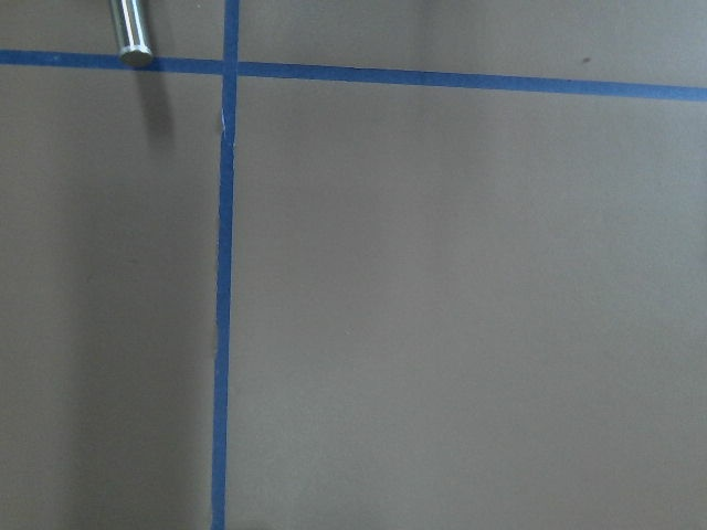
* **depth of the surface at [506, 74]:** 37.6 cm.
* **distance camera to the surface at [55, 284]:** 35.5 cm.
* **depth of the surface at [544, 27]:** 37.8 cm.
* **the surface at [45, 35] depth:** 35.0 cm.
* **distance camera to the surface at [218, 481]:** 36.8 cm.
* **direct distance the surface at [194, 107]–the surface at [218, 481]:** 26.8 cm.
